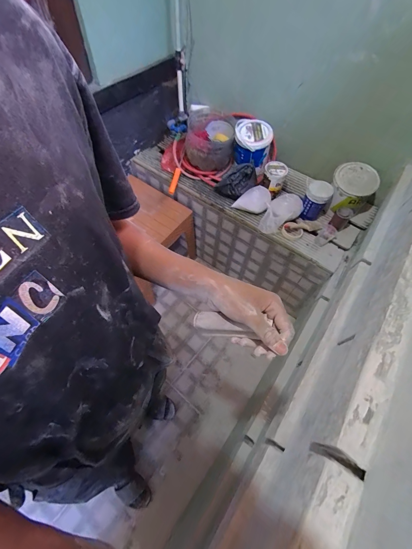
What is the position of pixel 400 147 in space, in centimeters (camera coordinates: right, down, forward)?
(80.3, -52.6, 107.2)

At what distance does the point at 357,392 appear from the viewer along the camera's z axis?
0.373 meters

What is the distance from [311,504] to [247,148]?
1.253 m

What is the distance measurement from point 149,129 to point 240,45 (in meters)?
0.571

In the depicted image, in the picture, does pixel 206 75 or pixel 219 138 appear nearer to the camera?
pixel 219 138

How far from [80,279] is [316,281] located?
1156 millimetres

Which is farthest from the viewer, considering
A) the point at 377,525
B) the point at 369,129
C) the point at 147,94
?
the point at 147,94

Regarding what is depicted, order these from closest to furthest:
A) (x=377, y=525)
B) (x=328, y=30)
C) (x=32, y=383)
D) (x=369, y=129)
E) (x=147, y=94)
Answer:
(x=32, y=383) < (x=377, y=525) < (x=328, y=30) < (x=369, y=129) < (x=147, y=94)

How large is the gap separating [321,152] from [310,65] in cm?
39.2

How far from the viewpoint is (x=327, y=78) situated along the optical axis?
1.048m

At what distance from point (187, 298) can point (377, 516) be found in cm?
132.8

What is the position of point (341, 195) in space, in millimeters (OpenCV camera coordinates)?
(585, -342, 1118)

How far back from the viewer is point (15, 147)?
0.181 meters

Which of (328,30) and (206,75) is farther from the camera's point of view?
(206,75)

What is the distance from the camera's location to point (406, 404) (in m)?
0.325

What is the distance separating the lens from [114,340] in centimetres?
31.6

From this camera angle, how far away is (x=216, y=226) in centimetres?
135.3

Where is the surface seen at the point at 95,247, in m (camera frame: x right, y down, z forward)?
(-0.110, -0.027, 0.257)

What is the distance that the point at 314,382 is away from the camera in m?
0.617

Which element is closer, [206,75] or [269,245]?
[269,245]

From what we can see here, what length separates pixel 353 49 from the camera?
902mm

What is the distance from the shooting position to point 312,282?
1.232 m

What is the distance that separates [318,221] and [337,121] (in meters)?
0.455
